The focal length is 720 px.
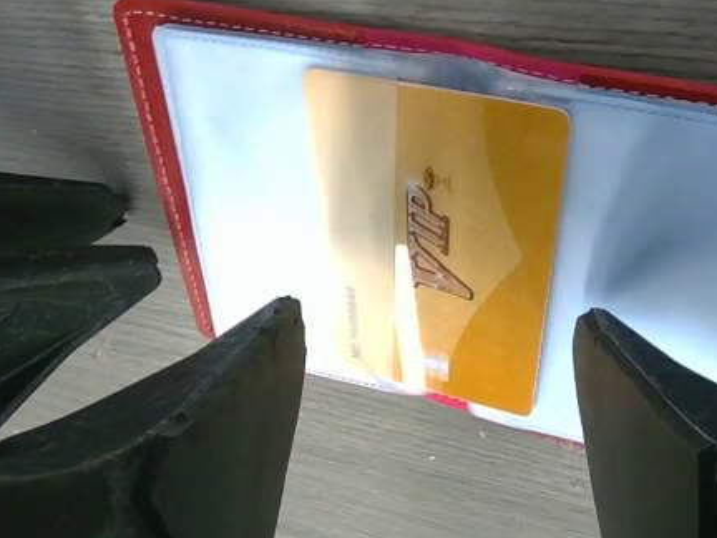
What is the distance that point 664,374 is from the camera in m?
0.098

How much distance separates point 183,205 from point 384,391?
3.04 inches

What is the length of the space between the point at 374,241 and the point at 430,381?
0.141 ft

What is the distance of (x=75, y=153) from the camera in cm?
20.4

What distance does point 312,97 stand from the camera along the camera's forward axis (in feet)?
0.492

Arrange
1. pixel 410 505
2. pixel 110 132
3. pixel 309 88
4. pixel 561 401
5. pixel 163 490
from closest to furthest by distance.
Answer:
1. pixel 163 490
2. pixel 309 88
3. pixel 561 401
4. pixel 110 132
5. pixel 410 505

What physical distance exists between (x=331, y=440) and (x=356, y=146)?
0.121 m

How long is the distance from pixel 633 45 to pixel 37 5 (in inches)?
5.42

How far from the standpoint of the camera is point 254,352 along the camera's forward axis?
115mm

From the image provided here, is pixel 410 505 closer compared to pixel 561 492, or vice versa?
pixel 561 492

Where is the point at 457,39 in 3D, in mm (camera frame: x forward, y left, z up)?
(136, -19, 45)

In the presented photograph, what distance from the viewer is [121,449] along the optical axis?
3.05 inches

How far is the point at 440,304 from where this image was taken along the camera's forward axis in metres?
0.168

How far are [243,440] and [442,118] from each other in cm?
7.1

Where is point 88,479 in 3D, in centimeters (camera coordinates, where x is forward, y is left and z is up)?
(6.5, 2.2, -1.8)

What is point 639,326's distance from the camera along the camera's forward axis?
0.148m

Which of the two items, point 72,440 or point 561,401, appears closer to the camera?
point 72,440

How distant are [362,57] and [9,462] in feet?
0.321

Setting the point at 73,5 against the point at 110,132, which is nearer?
the point at 73,5

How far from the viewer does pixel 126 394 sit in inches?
3.92

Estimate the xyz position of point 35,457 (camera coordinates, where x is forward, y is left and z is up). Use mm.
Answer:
(74, 30, -18)

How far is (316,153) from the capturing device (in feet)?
0.518

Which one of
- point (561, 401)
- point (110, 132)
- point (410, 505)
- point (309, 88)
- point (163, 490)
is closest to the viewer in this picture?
point (163, 490)
